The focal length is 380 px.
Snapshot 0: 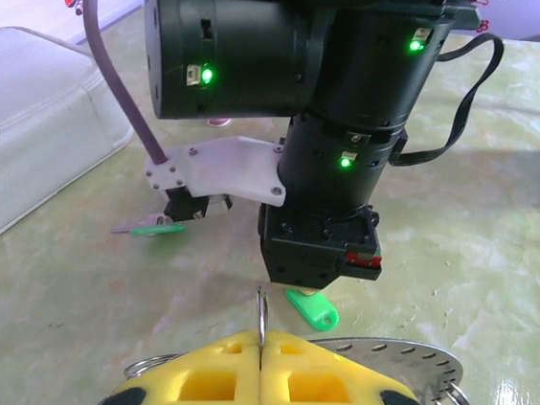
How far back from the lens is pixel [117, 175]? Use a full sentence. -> Relative to the camera, pixel [117, 175] sits at a depth of 40.3 centimetres.
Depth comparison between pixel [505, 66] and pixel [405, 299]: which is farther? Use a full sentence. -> Of pixel [505, 66] and pixel [405, 299], the more remote from the camera is pixel [505, 66].
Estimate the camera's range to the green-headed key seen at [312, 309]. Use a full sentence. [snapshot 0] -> The green-headed key seen at [312, 309] lies at roughly 27.0 centimetres from the camera.
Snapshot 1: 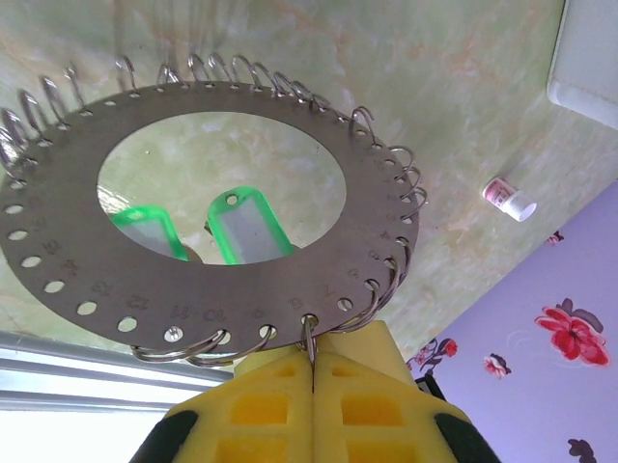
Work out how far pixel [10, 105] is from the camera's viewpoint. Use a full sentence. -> Pixel [10, 105] is at a depth of 16.3 centimetres.
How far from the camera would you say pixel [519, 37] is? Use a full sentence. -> Pixel [519, 37] is at a depth of 30.1 centimetres.
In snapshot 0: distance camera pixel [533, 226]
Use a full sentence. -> The camera's distance to pixel [533, 226] comes out to 32.5 centimetres.
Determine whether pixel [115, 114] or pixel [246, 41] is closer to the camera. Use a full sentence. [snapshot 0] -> Weighing pixel [115, 114] against pixel [246, 41] for camera distance, the nearer is pixel [246, 41].
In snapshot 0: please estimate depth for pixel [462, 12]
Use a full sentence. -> The z-distance from the camera to pixel [462, 12] is 14.5 centimetres.
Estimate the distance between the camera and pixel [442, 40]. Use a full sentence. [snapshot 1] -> The distance from the camera to pixel [442, 40] is 26.3 centimetres.
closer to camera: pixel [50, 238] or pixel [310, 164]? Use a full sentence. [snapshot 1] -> Between pixel [50, 238] and pixel [310, 164], the one more in the foreground is pixel [50, 238].
